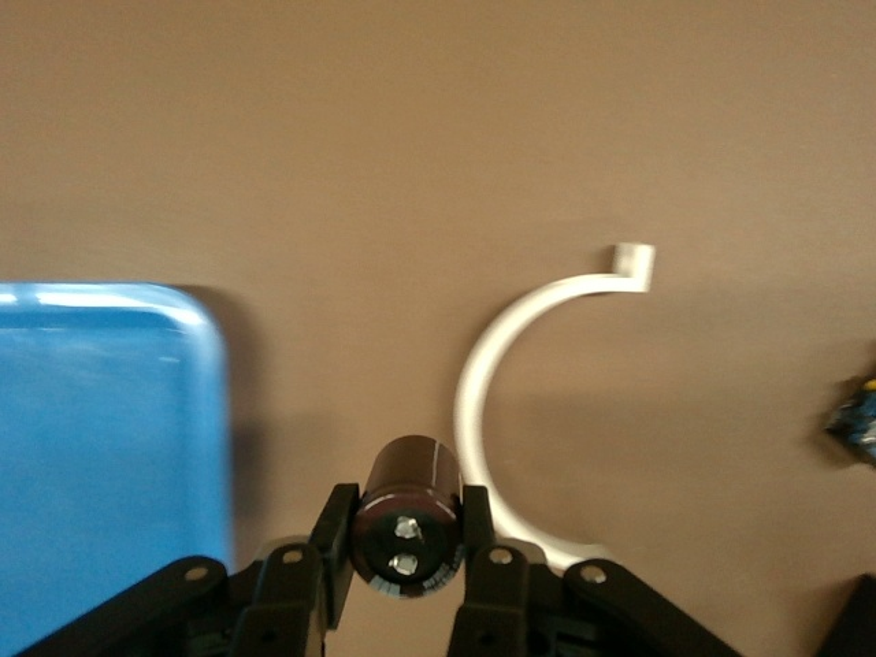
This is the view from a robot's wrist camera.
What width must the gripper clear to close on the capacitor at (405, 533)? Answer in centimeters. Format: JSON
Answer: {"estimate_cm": 2.8}
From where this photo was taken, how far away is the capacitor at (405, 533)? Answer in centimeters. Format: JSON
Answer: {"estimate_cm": 13.7}
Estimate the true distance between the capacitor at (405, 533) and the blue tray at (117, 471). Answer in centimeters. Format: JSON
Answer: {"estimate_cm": 22.5}
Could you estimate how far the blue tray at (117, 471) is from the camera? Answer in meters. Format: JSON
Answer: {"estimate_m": 0.286}
